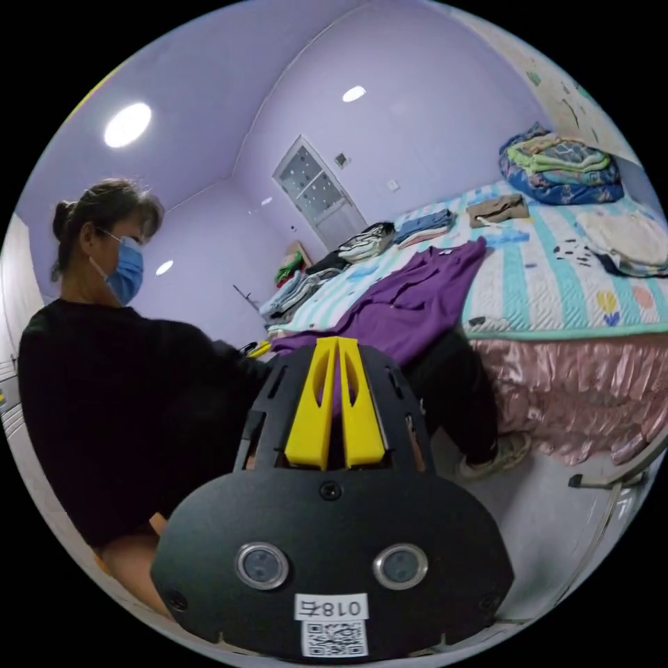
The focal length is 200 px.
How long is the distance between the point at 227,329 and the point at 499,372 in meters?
3.296

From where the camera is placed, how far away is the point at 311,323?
944 millimetres

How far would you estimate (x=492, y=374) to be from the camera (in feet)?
1.279

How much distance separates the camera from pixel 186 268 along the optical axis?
8.041 ft

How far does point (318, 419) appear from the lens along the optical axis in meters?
0.071

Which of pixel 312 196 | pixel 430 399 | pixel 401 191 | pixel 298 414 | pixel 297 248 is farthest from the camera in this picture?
pixel 297 248

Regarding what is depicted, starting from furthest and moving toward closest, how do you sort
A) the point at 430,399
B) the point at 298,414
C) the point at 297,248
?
the point at 297,248 > the point at 430,399 > the point at 298,414

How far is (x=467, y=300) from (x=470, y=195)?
138.4cm

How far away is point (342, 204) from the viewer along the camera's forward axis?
2.086 meters

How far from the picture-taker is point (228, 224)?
8.941 feet

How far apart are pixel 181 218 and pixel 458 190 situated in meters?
3.856

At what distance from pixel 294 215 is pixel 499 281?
10.095 feet

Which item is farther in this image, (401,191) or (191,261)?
(191,261)

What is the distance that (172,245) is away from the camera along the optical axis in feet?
7.459

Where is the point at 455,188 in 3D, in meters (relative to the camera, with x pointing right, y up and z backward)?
(1.047, 1.333, -1.216)

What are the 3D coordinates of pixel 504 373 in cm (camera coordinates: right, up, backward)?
(40.5, -7.6, -36.4)

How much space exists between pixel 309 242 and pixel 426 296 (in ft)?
9.559

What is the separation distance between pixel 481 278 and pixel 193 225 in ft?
12.518

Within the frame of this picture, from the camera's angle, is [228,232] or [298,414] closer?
[298,414]

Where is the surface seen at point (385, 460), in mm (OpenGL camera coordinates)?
(17, -42, -61)

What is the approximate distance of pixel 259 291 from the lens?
10.207ft

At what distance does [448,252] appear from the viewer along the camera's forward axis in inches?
24.85

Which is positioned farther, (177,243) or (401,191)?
(177,243)
